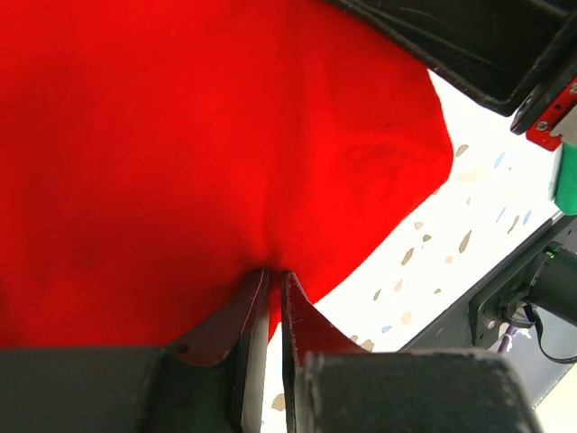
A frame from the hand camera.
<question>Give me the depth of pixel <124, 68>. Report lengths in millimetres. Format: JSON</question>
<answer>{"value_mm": 107}</answer>
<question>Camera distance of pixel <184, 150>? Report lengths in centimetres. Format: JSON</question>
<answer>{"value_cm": 12.3}</answer>
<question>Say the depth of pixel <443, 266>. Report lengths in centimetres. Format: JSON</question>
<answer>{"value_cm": 26.6}</answer>
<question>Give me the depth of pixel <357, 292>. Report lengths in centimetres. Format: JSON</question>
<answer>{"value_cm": 21.8}</answer>
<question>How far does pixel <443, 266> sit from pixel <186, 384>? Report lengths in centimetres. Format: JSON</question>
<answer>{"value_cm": 26.2}</answer>
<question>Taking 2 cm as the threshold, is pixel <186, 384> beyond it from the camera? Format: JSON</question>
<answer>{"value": true}</answer>
